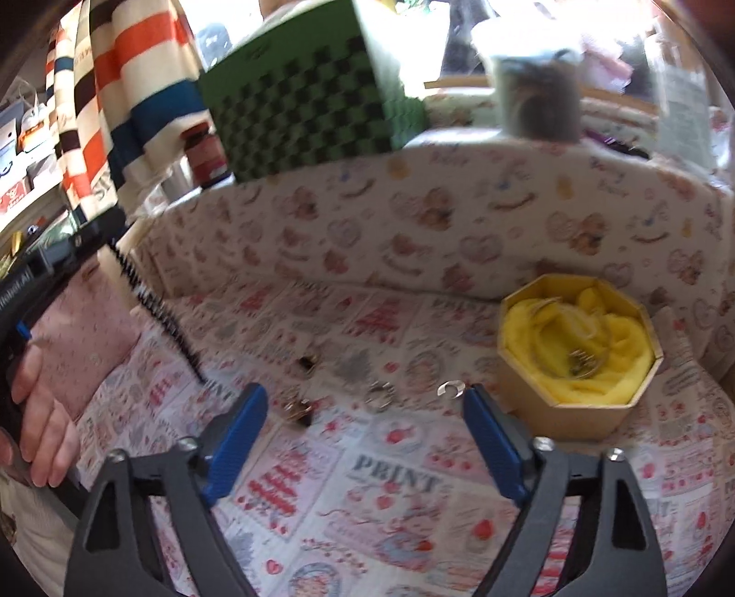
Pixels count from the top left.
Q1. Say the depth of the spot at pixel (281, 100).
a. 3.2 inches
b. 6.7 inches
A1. b

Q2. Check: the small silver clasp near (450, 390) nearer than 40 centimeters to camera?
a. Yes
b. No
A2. a

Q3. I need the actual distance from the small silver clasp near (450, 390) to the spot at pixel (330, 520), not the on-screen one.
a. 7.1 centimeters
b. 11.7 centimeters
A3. b

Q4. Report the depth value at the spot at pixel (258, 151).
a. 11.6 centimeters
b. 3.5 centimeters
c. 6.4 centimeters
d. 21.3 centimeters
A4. d

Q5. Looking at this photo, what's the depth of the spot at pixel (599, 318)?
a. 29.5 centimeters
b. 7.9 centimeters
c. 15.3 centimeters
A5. c

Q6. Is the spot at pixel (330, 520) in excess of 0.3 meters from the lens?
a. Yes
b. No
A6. b

